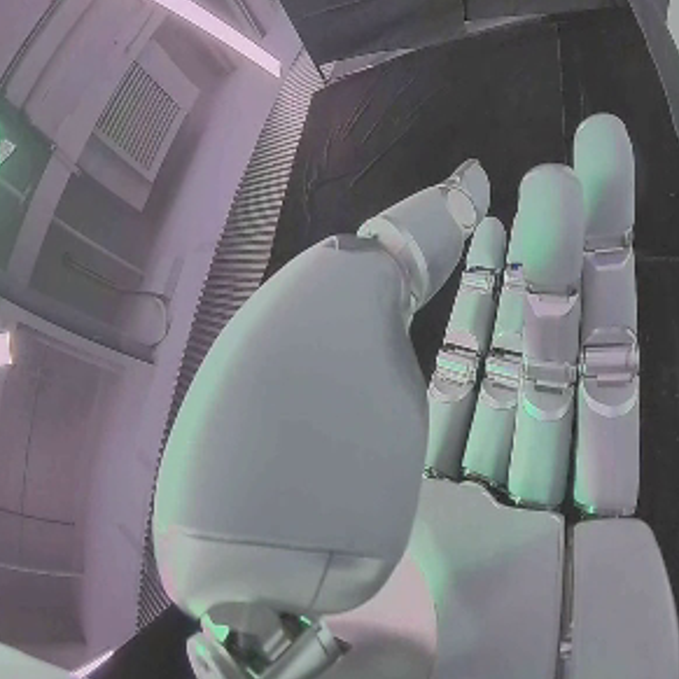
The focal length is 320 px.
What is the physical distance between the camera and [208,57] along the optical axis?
6.452ft

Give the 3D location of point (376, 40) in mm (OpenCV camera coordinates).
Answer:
(123, -1021, 1103)

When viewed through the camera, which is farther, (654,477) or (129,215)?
(129,215)

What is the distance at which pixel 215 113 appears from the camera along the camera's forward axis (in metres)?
2.071

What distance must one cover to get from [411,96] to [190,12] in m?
1.205

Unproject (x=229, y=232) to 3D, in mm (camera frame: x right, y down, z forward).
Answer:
(-550, -409, 1491)

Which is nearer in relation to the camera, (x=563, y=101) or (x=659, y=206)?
(x=659, y=206)

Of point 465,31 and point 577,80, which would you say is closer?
point 577,80

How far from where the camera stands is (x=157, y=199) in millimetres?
1841

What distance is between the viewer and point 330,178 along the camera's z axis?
1.133 metres

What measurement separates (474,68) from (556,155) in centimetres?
44.4

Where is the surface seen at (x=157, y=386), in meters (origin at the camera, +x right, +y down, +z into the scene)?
(-0.933, 0.205, 1.505)

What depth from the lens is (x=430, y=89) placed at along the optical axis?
37.42 inches

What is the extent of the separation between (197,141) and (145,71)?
1.782 feet

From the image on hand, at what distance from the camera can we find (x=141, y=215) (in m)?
1.795

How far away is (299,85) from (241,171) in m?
0.523

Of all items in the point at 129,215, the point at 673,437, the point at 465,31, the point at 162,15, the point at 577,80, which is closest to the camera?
the point at 673,437

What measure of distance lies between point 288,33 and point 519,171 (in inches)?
86.49

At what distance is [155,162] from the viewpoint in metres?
1.759

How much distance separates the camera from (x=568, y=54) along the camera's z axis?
63.9cm

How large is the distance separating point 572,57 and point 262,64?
65.16 inches

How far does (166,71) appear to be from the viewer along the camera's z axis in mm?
1666

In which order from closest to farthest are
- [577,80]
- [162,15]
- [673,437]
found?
[673,437]
[577,80]
[162,15]
